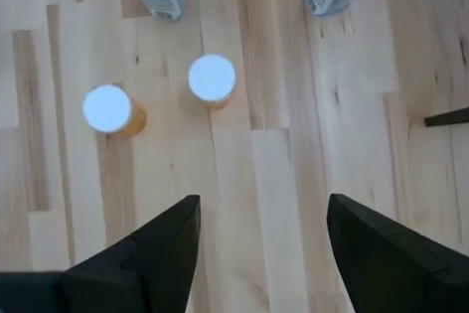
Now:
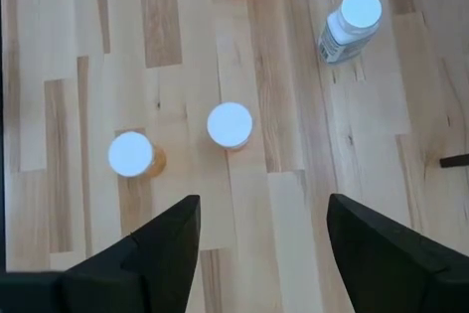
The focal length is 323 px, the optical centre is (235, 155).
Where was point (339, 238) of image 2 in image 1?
on the gripper
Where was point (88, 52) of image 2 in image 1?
[59, 0]
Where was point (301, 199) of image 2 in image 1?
[285, 157]
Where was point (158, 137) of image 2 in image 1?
[137, 92]
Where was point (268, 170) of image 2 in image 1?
[252, 127]
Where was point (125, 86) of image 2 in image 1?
[101, 38]
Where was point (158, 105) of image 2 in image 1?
[137, 58]
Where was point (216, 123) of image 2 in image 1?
[197, 77]
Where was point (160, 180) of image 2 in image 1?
[140, 138]
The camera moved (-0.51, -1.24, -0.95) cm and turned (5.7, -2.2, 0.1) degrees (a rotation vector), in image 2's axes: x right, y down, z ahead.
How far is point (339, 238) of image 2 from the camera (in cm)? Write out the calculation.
Same point in image 1: it moves with the camera, so can't triangulate
Depth by eye ≈ 9.6 cm
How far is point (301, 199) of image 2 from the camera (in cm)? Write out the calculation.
Same point in image 1: (285, 157)
Lens distortion: small
Without the rotation = (285, 157) rotated by (-5.7, 2.2, -0.1) degrees = (298, 189)
Shift in y = 189 − 199 = -10 px
Pixels from centre = 189 − 155 = 34 px
Depth = (focal length × move down − pixels from centre × move ahead) / shift = (323 × (-1.24) − 34 × (-0.95)) / (-10) = (-400.52 − (-32.3)) / (-10) = -368.22 / (-10) = 36.8 cm
